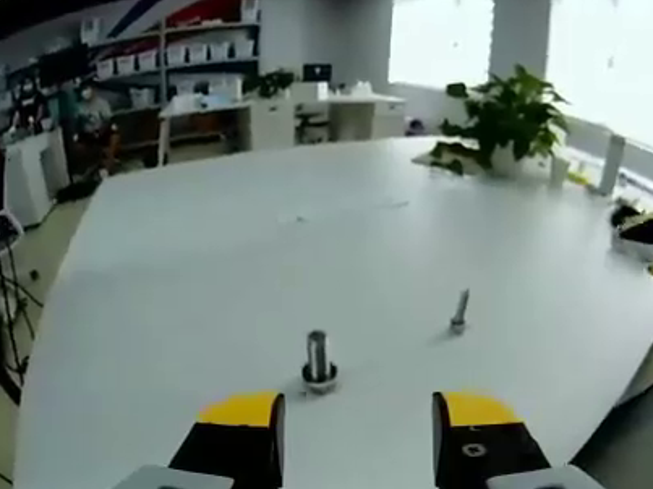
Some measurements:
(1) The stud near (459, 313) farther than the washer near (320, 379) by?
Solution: By about 7.1 centimeters.
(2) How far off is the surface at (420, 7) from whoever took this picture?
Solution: About 326.8 centimeters.
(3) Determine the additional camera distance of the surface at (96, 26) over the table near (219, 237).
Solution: About 297.7 centimeters further away.
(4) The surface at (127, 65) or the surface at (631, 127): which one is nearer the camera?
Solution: It looks like the surface at (631, 127) is nearer.
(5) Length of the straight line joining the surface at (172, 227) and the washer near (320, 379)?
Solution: Just about 48.0 centimeters.
